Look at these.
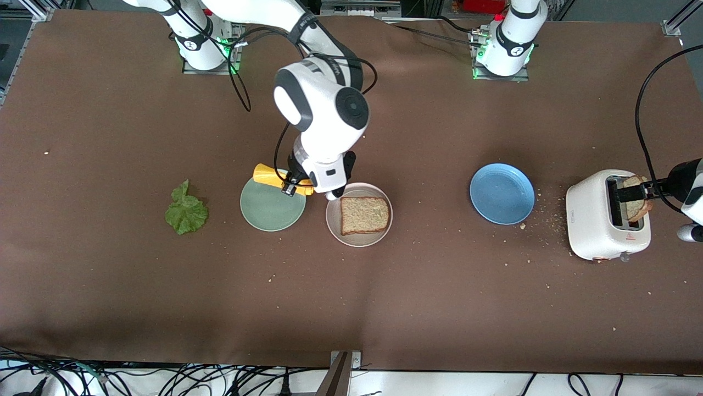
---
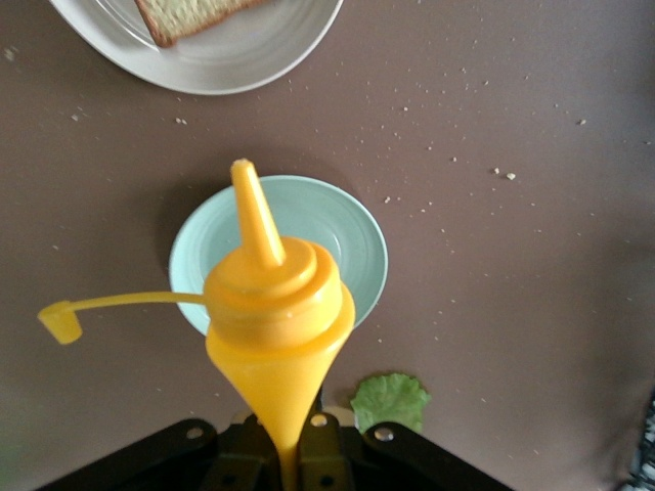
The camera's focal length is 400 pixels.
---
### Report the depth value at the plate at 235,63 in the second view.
28.4 centimetres

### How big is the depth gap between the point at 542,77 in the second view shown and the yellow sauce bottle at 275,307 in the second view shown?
23.2 centimetres

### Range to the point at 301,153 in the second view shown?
33.6 centimetres

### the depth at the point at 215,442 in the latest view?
11.1 centimetres

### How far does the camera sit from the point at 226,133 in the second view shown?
31.7 centimetres

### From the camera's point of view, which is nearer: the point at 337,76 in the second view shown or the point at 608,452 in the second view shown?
the point at 337,76 in the second view shown

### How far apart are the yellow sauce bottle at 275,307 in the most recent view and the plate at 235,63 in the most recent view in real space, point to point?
23.9 centimetres

